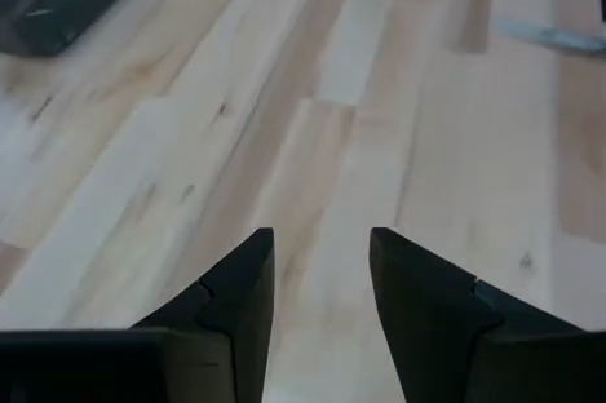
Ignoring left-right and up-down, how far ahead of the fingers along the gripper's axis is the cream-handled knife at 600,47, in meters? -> 0.25 m
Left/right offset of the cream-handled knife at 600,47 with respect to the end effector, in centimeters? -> right by 24 cm
